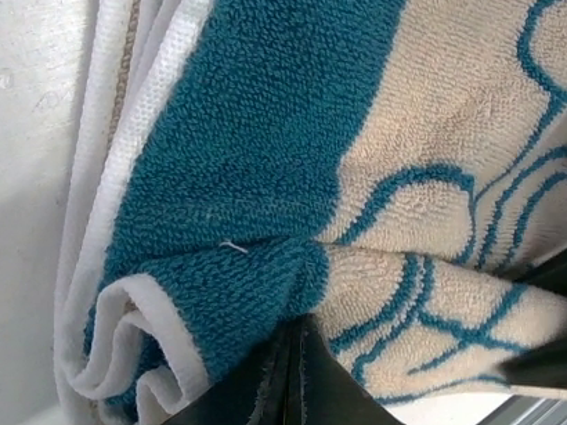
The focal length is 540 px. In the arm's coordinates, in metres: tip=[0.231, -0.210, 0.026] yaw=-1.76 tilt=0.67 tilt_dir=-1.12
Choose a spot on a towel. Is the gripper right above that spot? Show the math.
Towel: pixel (356, 96)
Going straight down, the gripper lands at: (267, 288)
Error right in the image ≈ 0.013 m
Error up in the image ≈ 0.060 m
Image right, in the arm's axes = (cos(yaw), sin(yaw)) = (cos(-1.76), sin(-1.76)) = (-0.188, -0.982)
Image up, in the arm's axes = (-sin(yaw), cos(yaw)) = (0.982, -0.188)
Move = error right × image right + error up × image up = 0.013 × (-0.188, -0.982) + 0.060 × (0.982, -0.188) = (0.056, -0.024) m
Target = tip + move = (0.231, -0.210) + (0.056, -0.024) = (0.287, -0.234) m
Length of the move = √(0.056² + (-0.024)²) = 0.061 m
Lined up (within 0.02 m)? 0.061 ≥ 0.02, so no
